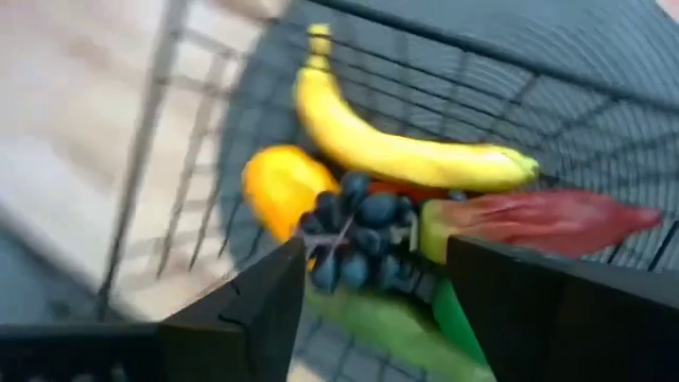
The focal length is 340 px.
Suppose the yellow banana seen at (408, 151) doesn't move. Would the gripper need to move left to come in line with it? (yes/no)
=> No
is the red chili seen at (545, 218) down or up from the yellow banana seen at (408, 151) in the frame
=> Down
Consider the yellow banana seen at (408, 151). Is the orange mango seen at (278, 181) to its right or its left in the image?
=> Left
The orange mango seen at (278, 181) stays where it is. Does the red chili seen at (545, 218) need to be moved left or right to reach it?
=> Left
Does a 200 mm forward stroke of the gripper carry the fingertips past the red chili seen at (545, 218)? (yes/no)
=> Yes
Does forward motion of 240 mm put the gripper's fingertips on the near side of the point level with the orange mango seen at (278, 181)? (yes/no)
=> No
